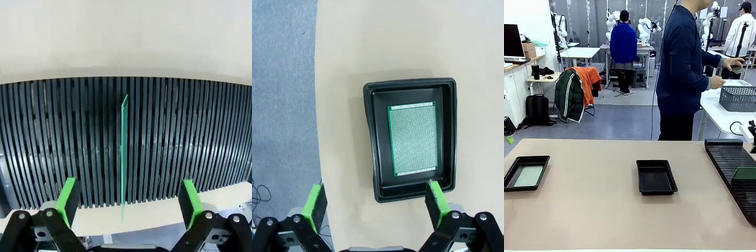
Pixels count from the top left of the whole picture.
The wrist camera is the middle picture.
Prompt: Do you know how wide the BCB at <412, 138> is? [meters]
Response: Approximately 0.081 m.

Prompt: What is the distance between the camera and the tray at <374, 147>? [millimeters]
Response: Roughly 274 mm from the viewpoint.

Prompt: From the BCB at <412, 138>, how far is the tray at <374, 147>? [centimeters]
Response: Roughly 7.1 cm in a straight line.

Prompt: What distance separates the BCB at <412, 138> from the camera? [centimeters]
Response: Roughly 30.5 cm from the viewpoint.

